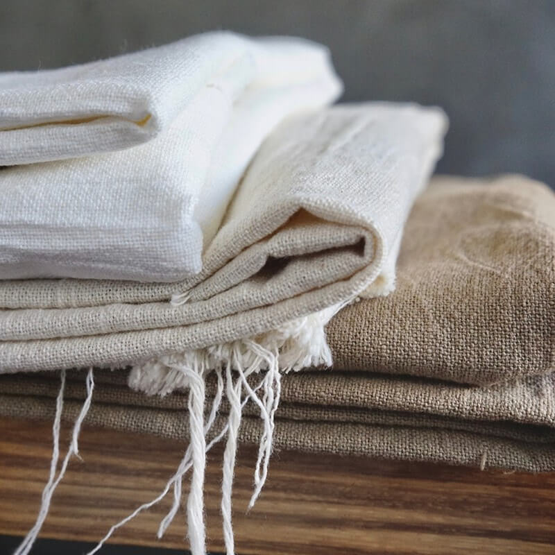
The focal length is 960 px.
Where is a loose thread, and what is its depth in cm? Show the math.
Location: (187, 454)
Endpoints: (159, 538), (220, 370)
Size in pixels = sqrt((220 - 159)^2 + (538 - 370)^2) = 179 px
Physical size: about 5.5 cm
Distance = focal length * physical size / size in pixels = 960 * 5.5 / 179 = 29.5 cm
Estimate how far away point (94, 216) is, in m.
0.288
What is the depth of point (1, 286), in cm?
31.0
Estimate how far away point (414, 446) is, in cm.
30.1
